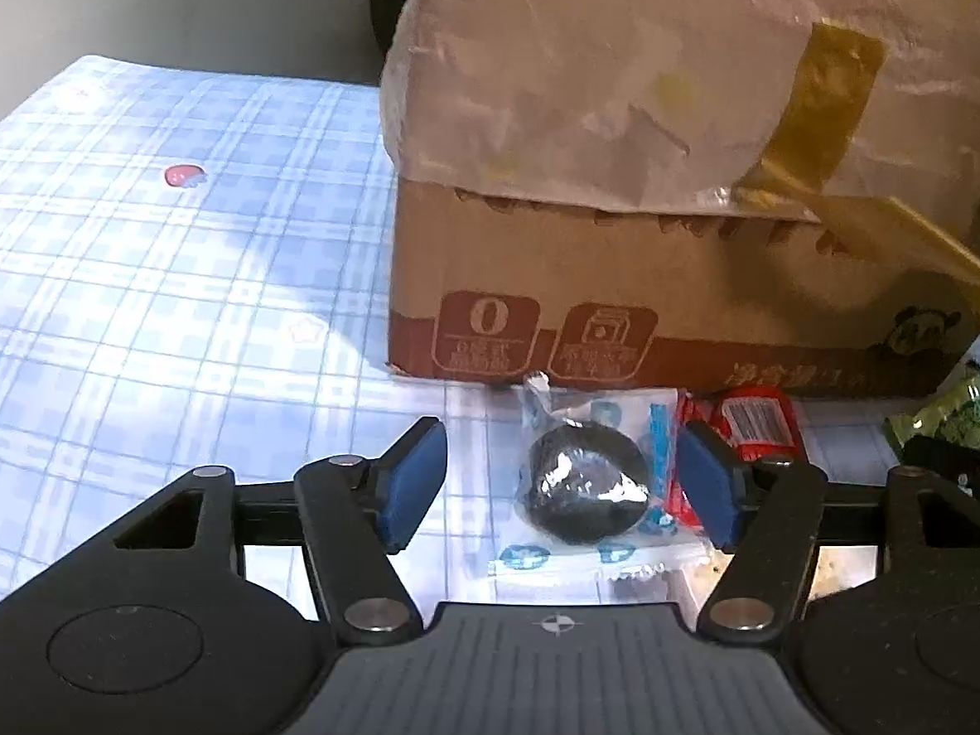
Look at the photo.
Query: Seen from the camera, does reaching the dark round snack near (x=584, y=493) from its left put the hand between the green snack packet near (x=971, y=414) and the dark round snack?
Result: no
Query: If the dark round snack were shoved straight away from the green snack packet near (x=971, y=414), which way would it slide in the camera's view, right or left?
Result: left
